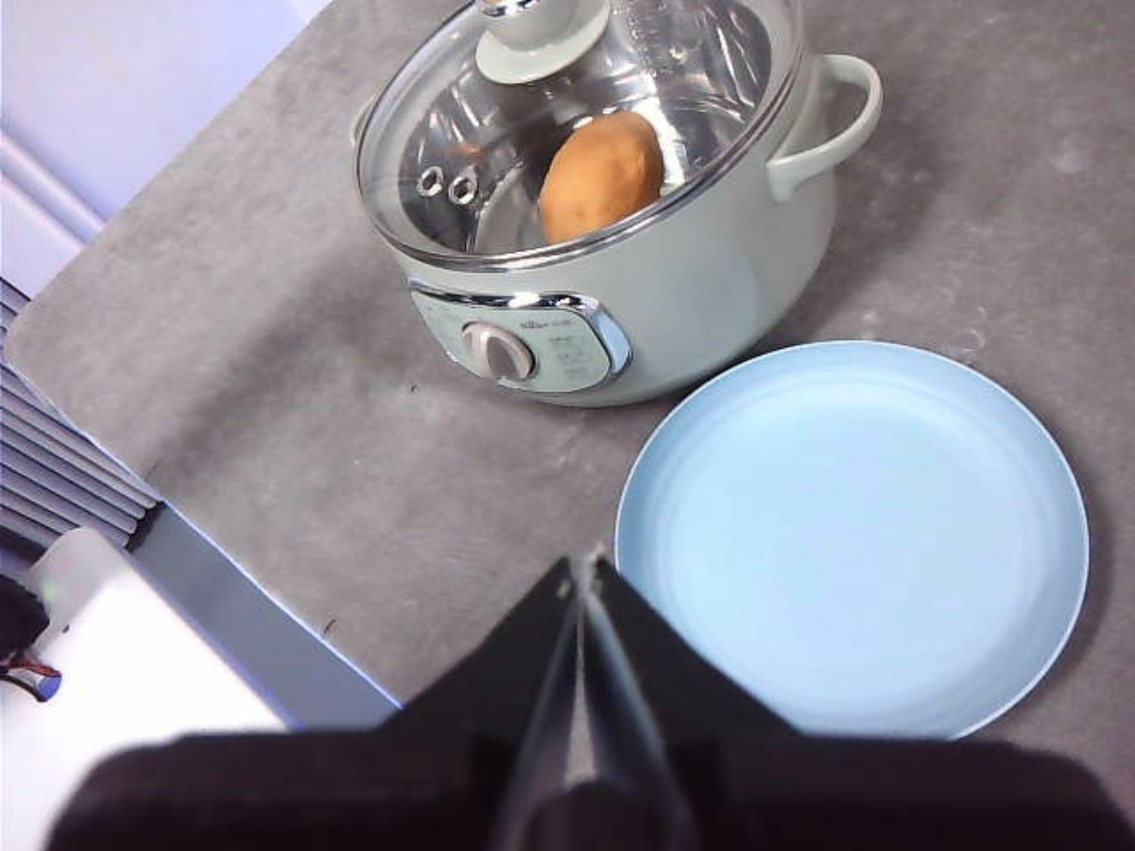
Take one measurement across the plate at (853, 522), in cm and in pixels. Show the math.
Real span ≈ 19.5 cm
Edges: (692, 395), (1043, 672)
Apparent span = √((1043 - 692)² + (672 - 395)²) = 447 px
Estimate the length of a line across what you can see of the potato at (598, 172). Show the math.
Real span ≈ 7.1 cm
Edges: (540, 194), (660, 150)
Apparent span = √((660 - 540)² + (194 - 150)²) = 128 px
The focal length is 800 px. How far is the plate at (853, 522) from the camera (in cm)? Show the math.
Distance = focal length · real span / apparent span = 800 · 19.5 / 447 = 34.9 cm
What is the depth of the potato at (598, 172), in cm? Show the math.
Distance = focal length · real span / apparent span = 800 · 7.1 / 128 = 44.4 cm
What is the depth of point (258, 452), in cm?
54.5
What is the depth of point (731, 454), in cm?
41.4
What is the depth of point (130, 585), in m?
0.53
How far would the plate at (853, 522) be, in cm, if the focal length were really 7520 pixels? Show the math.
Distance = focal length · real span / apparent span = 7520 · 19.5 / 447 = 328.1 cm
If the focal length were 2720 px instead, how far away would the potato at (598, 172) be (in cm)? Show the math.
Distance = focal length · real span / apparent span = 2720 · 7.1 / 128 = 150.9 cm
